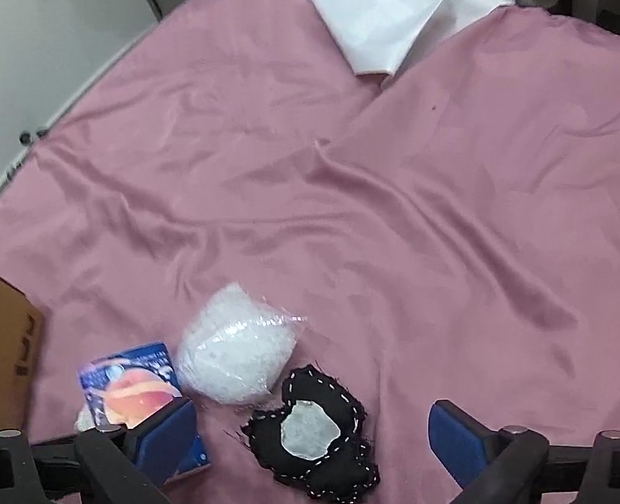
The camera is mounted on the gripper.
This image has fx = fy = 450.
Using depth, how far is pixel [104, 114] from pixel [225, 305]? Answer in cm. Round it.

32 centimeters

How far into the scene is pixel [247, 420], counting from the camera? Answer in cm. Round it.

22 centimeters

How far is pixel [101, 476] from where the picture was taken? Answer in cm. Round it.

7 centimeters

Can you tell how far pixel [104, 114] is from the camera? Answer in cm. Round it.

44 centimeters

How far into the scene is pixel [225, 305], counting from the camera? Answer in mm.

241 millimeters

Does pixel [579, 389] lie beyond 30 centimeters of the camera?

No

